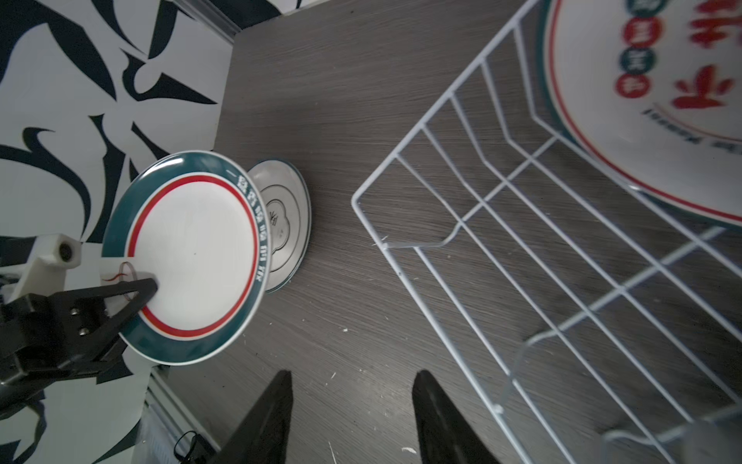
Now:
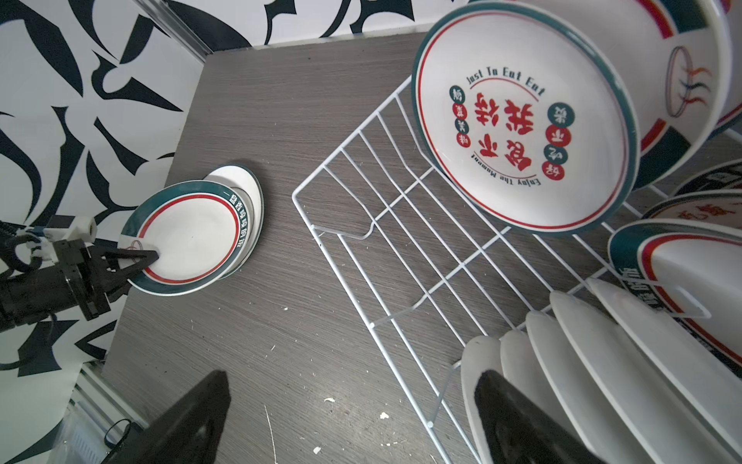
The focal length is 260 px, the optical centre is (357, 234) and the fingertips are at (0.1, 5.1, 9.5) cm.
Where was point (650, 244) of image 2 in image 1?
out of view
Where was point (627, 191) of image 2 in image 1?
out of view
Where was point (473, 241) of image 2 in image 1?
[639, 250]
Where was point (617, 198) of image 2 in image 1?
out of view
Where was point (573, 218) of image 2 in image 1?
out of view
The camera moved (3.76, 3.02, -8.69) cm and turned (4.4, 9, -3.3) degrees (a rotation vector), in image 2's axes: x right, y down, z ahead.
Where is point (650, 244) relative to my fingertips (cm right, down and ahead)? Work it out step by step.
Match in image 1: out of view, so can't triangulate
Depth by eye ~ 19.5 cm
Right of the camera = (x - centre x) * depth / focal length = (650 - 357) * 19.5 / 260 = 22.0 cm
Down from the camera = (y - centre y) * depth / focal length = (244 - 234) * 19.5 / 260 = 0.8 cm
Offset = (right, down, depth) - fingertips = (22.0, 0.8, 19.5) - (0.1, 5.1, 9.5) = (21.9, -4.3, 10.0) cm
Would the fingertips close on that exact spot? no
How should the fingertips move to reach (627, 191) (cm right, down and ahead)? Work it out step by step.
Match in image 1: out of view, so can't triangulate
Depth by eye ~ 16.6 cm
Right of the camera ~ 17.4 cm
Down from the camera ~ -2.6 cm
Offset = (right, down, depth) - fingertips = (17.4, -2.6, 16.6) - (0.1, 5.1, 9.5) = (17.3, -7.7, 7.1) cm
Would the fingertips close on that exact spot? no
